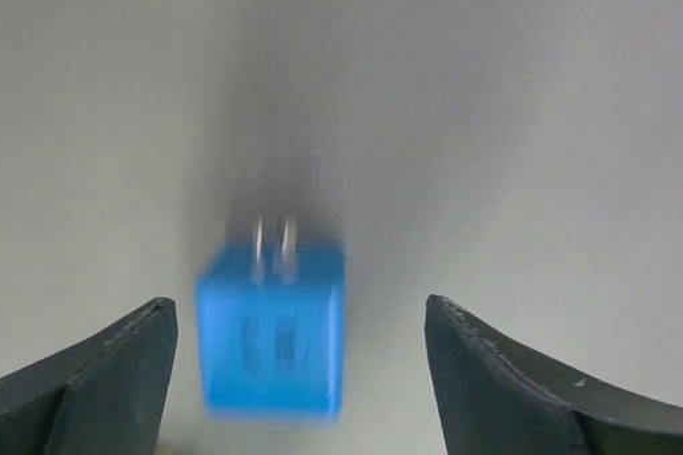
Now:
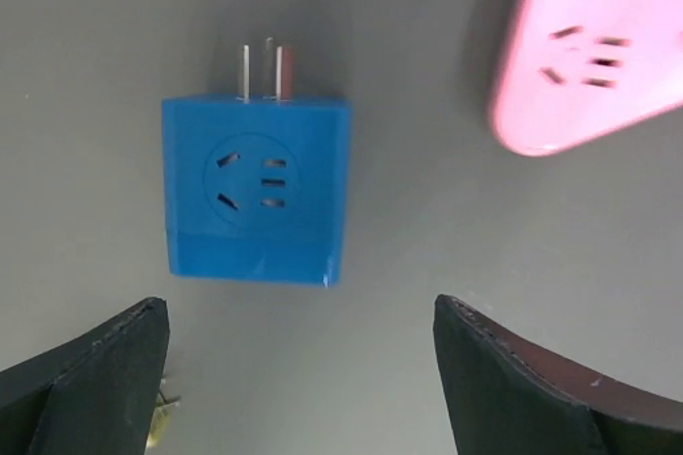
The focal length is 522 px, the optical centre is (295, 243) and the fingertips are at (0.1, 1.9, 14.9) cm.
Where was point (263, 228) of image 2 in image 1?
[278, 376]
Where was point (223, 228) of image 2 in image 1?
[246, 378]
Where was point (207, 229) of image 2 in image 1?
[233, 379]
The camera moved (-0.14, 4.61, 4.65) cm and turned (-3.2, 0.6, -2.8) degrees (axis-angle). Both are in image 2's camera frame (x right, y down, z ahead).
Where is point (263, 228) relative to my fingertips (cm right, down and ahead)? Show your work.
Match in image 1: (278, 376)
Lens distortion: small
Without the rotation = (278, 376) rotated by (3.2, -0.6, 2.8) degrees = (267, 344)
Shift in y = 344 - 228 = 116 px
Pixels from centre = 344 - 243 = 101 px
Depth = (focal length · move down - pixels from centre · move ahead) / shift = (522 · 4.61 - 101 · 4.65) / 116 = (2406.42 - 469.65) / 116 = 1936.77 / 116 = 16.7 cm
Right of the camera = (x - centre x) · depth / focal length = (263 - 295) · 16.7 / 522 = -1.0 cm
Down from the camera = (y - centre y) · depth / focal length = (228 - 243) · 16.7 / 522 = -0.5 cm
Offset = (right, down, depth) - fingertips = (-1.0, -0.5, 16.7) - (0.1, 1.9, 14.9) = (-1.1, -2.4, 1.8) cm
Is that point where the fingertips would close? no
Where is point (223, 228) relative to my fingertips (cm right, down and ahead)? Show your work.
Match in image 1: (246, 378)
Lens distortion: small
Without the rotation = (246, 378) rotated by (3.2, -0.6, 2.8) degrees = (235, 345)
Shift in y = 345 - 228 = 117 px
Pixels from centre = 345 - 243 = 102 px
Depth = (focal length · move down - pixels from centre · move ahead) / shift = (522 · 4.61 - 102 · 4.65) / 117 = (2406.42 - 474.3) / 117 = 1932.12 / 117 = 16.5 cm
Right of the camera = (x - centre x) · depth / focal length = (223 - 295) · 16.5 / 522 = -2.3 cm
Down from the camera = (y - centre y) · depth / focal length = (228 - 243) · 16.5 / 522 = -0.5 cm
Offset = (right, down, depth) - fingertips = (-2.3, -0.5, 16.5) - (0.1, 1.9, 14.9) = (-2.4, -2.4, 1.6) cm
Is that point where the fingertips would close? no
